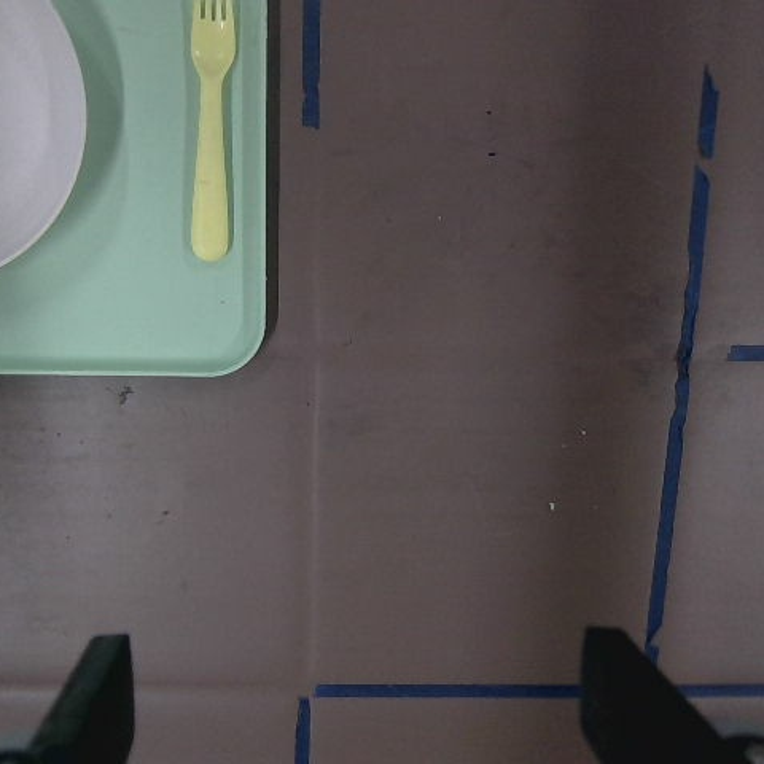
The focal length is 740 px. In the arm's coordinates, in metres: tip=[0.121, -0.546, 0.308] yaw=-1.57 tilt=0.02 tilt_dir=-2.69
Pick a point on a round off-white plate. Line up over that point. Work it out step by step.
Round off-white plate: pixel (5, 94)
Going straight down, the gripper lands at: (315, 414)
Error right in the image ≈ -0.177 m
Error up in the image ≈ 0.195 m
Image right, in the arm's axes = (cos(yaw), sin(yaw)) = (cos(-1.57), sin(-1.57)) = (0.001, -1.000)
Image up, in the arm's axes = (-sin(yaw), cos(yaw)) = (1.000, 0.001)
Move = error right · image right + error up · image up = -0.177 · (0.001, -1.000) + 0.195 · (1.000, 0.001) = (0.195, 0.177) m
Target = tip + move = (0.121, -0.546) + (0.195, 0.177) = (0.316, -0.369) m
Distance to move = √(0.195² + 0.177²) = 0.263 m
Lined up before the move (within 0.02 m)? 0.263 ≥ 0.02, so no
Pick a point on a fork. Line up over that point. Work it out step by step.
Fork: pixel (207, 166)
Going straight down, the gripper lands at: (315, 414)
Error right in the image ≈ -0.062 m
Error up in the image ≈ 0.152 m
Image right, in the arm's axes = (cos(yaw), sin(yaw)) = (cos(-1.57), sin(-1.57)) = (0.001, -1.000)
Image up, in the arm's axes = (-sin(yaw), cos(yaw)) = (1.000, 0.001)
Move = error right · image right + error up · image up = -0.062 · (0.001, -1.000) + 0.152 · (1.000, 0.001) = (0.152, 0.062) m
Target = tip + move = (0.121, -0.546) + (0.152, 0.062) = (0.273, -0.484) m
Distance to move = √(0.152² + 0.062²) = 0.164 m
Lined up before the move (within 0.02 m)? 0.164 ≥ 0.02, so no
